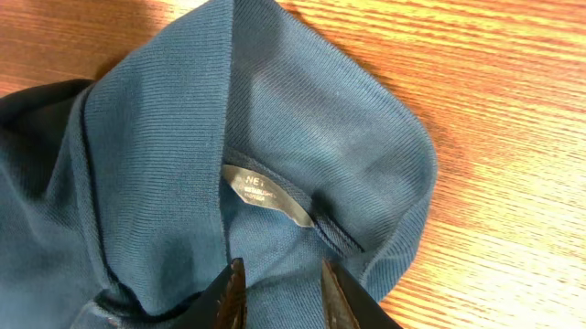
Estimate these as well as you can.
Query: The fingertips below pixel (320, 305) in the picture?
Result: No.
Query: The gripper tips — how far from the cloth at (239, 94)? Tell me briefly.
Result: Around 9 centimetres to the cloth at (239, 94).
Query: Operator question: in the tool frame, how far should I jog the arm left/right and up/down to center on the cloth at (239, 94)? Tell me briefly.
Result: Go 3 centimetres left and 4 centimetres up.
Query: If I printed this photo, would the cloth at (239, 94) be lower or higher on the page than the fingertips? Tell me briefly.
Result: In the photo, the cloth at (239, 94) appears higher than the fingertips.
